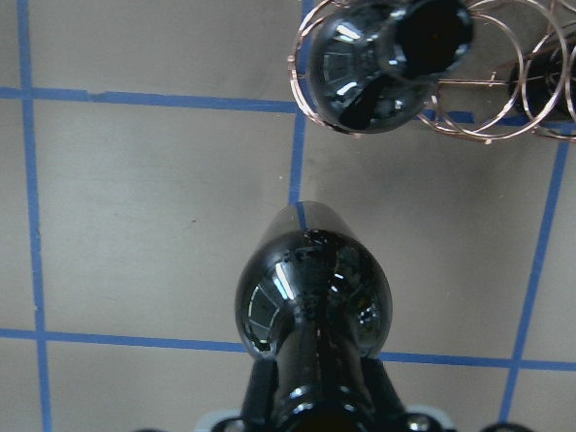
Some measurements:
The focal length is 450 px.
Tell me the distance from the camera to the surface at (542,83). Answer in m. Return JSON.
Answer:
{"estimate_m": 0.329}
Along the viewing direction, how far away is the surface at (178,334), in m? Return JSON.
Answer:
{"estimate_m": 0.452}
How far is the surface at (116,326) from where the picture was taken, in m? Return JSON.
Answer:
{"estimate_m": 0.451}
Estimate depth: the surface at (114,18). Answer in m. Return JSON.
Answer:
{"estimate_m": 0.383}
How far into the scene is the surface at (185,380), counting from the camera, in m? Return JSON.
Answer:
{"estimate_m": 0.464}
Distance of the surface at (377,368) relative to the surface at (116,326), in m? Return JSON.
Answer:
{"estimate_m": 0.371}
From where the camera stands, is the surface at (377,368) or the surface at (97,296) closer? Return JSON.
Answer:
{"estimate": "surface at (377,368)"}
